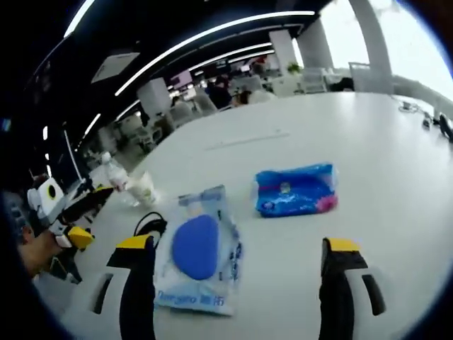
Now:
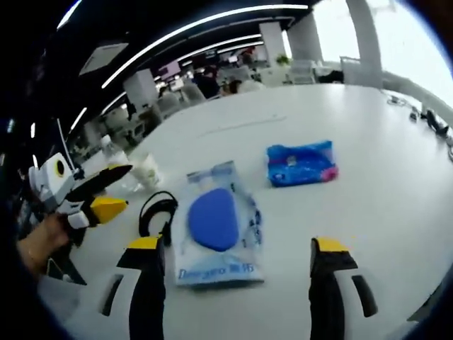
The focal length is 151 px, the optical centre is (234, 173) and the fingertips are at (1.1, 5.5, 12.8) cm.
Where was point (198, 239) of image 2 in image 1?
[178, 265]
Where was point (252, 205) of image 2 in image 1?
[235, 236]
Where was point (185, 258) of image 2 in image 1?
[165, 280]
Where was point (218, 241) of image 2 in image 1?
[196, 269]
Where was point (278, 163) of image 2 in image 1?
[269, 190]
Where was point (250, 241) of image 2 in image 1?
[226, 275]
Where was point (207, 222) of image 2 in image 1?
[189, 250]
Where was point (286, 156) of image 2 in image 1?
[278, 182]
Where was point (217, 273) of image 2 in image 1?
[188, 301]
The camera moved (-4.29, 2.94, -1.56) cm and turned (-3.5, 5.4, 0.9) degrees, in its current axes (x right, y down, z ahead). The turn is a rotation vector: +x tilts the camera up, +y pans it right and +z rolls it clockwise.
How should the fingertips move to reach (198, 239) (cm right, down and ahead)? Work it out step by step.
In image 1: (178, 265)
Lens distortion: too large to triangulate
Depth ≈ 18.5 cm
Right of the camera ≈ -4.8 cm
Down from the camera ≈ 8.9 cm
Offset = (right, down, depth) − fingertips = (-4.8, 8.9, 18.5) − (1.1, 5.5, 12.8) = (-5.9, 3.4, 5.7) cm
Would closing now pinch that exact spot? no
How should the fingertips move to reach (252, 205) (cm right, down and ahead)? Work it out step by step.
In image 1: (235, 236)
Lens distortion: small
With the camera's turn undone = (235, 236) rotated by (3.5, -5.4, -0.9) degrees = (222, 226)
Shift in x = 222 − 252 = -30 px
Pixels from centre = 222 − 234 = -12 px
Depth = (focal length × move right − pixels from centre × move ahead) / shift = (151 × (-4.29) − (-12) × (-1.56)) / (-30) = (-647.79 − 18.72) / (-30) = -666.51 / (-30) = 22.2 cm
Right of the camera = (x − centre x) × depth / focal length = (252 − 234) × 22.2 / 151 = 2.6 cm
Down from the camera = (y − centre y) × depth / focal length = (205 − 173) × 22.2 / 151 = 4.7 cm
Offset = (right, down, depth) − fingertips = (2.6, 4.7, 22.2) − (1.1, 5.5, 12.8) = (1.5, -0.8, 9.4) cm
Would closing now pinch that exact spot? no
